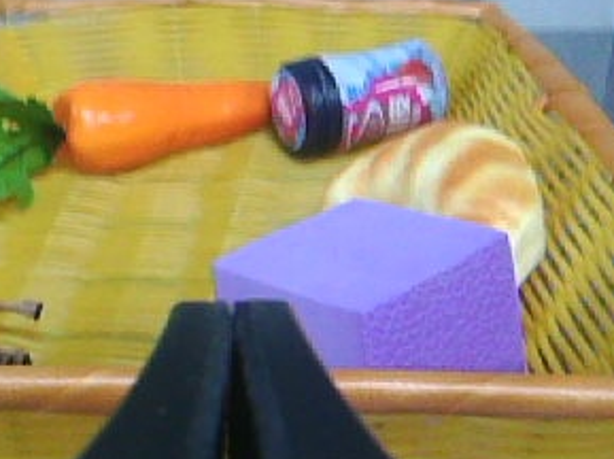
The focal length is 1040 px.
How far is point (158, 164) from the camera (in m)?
0.499
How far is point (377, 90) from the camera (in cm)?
49.8
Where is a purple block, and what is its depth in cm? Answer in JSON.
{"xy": [387, 283], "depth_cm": 25.4}
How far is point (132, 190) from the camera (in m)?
0.473
